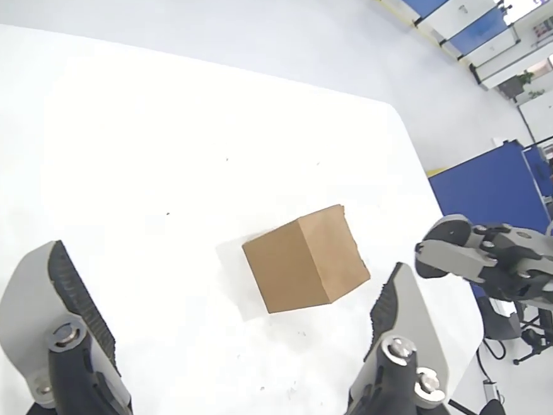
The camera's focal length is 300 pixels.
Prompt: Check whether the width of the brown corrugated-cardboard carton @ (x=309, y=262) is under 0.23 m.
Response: Yep

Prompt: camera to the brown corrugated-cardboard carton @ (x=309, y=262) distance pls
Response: The depth is 10.7 in.

